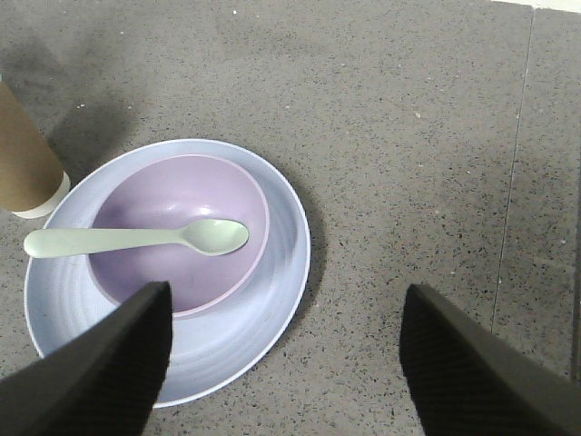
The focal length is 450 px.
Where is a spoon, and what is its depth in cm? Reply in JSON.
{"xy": [211, 236], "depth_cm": 36.4}
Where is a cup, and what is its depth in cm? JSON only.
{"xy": [34, 182], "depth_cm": 39.5}
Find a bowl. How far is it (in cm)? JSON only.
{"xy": [180, 190], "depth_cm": 38.7}
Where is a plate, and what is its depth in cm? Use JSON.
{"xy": [219, 344], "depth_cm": 33.3}
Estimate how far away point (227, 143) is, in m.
0.400
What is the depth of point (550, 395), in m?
0.070
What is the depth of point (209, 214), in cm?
38.2
